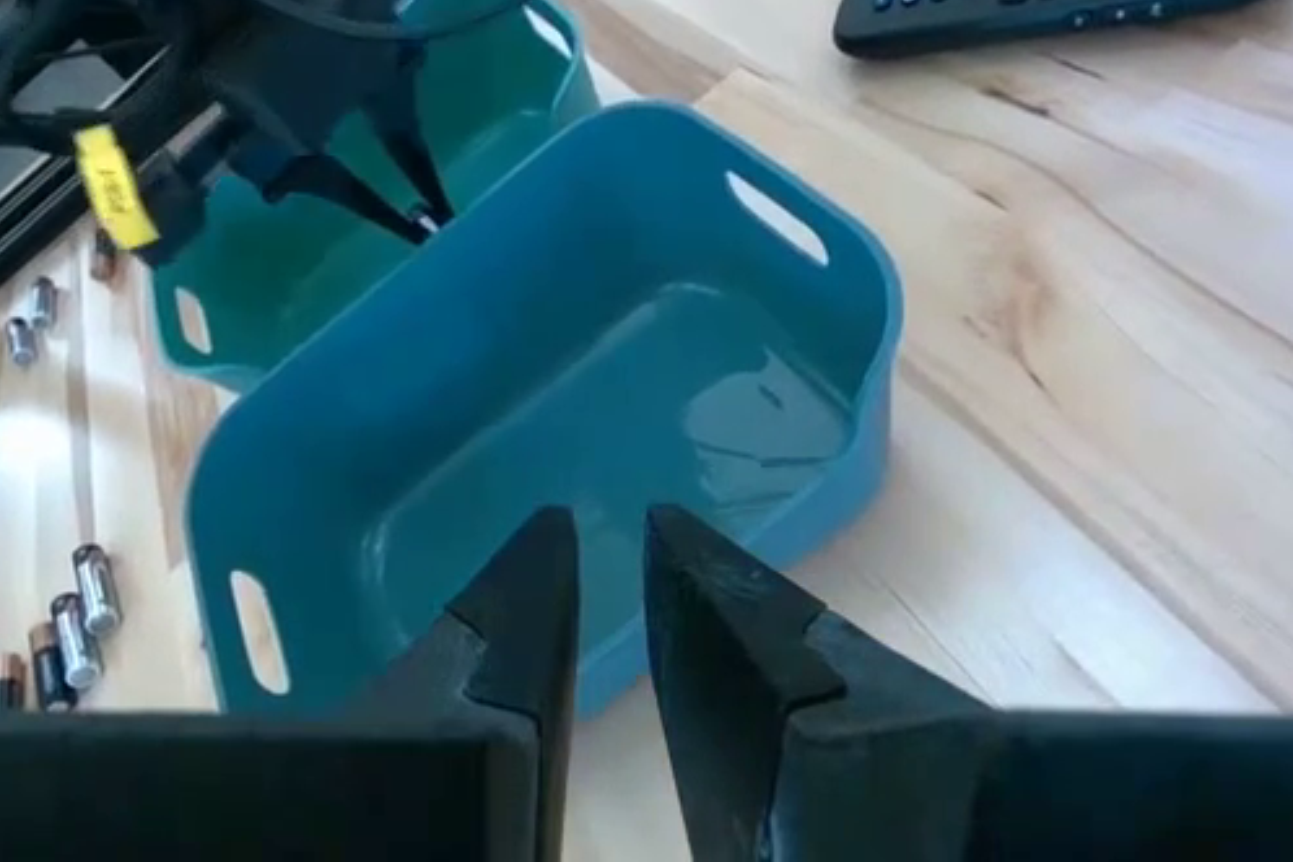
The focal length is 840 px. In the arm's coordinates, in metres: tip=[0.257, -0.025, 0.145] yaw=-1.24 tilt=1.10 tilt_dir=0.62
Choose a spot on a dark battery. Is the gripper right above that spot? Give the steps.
Dark battery: at (48, 665)
Going straight down, the gripper lands at: (860, 793)
Offset right in the picture ≈ -0.335 m
Offset up in the picture ≈ 0.087 m
Picture right, in the arm's axes = (cos(yaw), sin(yaw)) = (cos(-1.24), sin(-1.24)) = (0.325, -0.946)
Picture up, in the arm's axes = (-sin(yaw), cos(yaw)) = (0.946, 0.325)
Move = offset right × picture right + offset up × picture up = -0.335 × (0.325, -0.946) + 0.087 × (0.946, 0.325) = (-0.027, 0.345) m
New position = tip + move = (0.257, -0.025) + (-0.027, 0.345) = (0.230, 0.320) m
Distance to move = √((-0.027)² + 0.345²) = 0.346 m
Lined up (within 0.02 m)? 0.346 ≥ 0.02, so no
